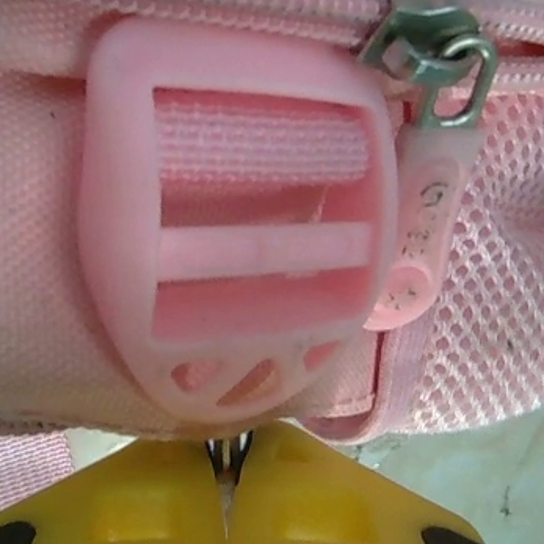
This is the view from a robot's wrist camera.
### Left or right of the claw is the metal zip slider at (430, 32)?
Right, as far as I can tell.

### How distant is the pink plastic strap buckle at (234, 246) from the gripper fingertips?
Close to 41 millimeters.

